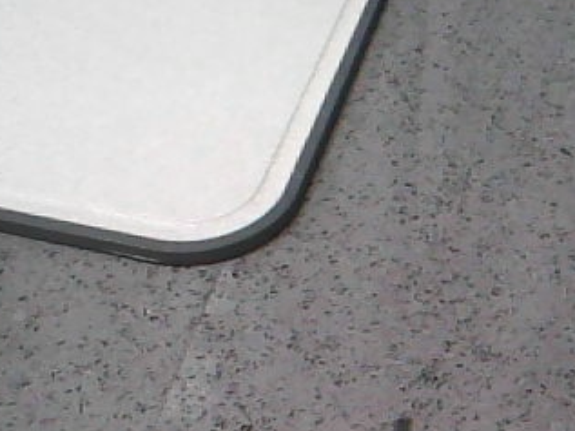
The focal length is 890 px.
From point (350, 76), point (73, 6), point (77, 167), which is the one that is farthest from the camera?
point (73, 6)

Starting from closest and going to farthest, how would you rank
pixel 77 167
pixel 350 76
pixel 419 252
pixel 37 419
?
pixel 37 419
pixel 419 252
pixel 77 167
pixel 350 76

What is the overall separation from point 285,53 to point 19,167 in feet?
0.420

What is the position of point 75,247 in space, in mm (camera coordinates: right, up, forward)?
(-79, -12, 347)

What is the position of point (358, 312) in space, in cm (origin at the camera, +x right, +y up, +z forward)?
(2.5, -3.5, 31.8)

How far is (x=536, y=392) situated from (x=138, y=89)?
216mm

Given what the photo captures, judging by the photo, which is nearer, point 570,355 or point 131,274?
point 570,355

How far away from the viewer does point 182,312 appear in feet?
1.055

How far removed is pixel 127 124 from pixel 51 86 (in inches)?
1.74

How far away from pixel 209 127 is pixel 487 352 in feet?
0.504

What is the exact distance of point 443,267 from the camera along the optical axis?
1.086 feet

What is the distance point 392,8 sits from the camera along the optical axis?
451 millimetres

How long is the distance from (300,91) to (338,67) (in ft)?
0.078

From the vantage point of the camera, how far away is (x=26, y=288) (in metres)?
0.332

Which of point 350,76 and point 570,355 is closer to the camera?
point 570,355

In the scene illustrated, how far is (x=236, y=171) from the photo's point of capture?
362mm

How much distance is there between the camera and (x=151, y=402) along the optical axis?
11.63 inches

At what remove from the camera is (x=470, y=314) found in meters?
0.315

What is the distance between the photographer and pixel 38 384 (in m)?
0.302

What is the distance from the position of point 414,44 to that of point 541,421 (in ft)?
0.690

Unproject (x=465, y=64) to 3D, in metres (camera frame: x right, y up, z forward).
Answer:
(0.083, 0.071, 0.417)

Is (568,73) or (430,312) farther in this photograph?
(568,73)

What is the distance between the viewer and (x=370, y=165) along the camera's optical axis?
0.372m
